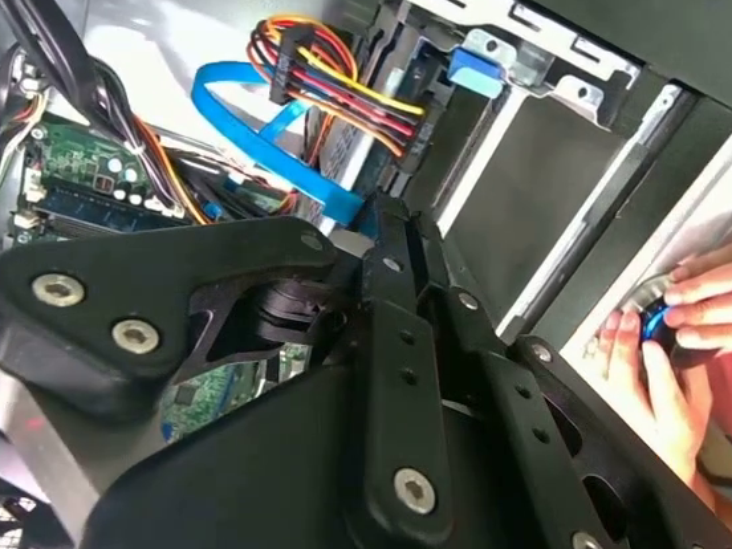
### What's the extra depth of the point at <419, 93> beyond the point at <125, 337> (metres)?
0.103

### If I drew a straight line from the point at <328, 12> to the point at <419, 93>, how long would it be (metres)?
0.153

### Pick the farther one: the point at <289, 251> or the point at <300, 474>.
point at <289, 251>

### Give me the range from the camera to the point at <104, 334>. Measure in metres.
0.067

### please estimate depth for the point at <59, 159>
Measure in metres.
0.302

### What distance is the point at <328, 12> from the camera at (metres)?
0.291

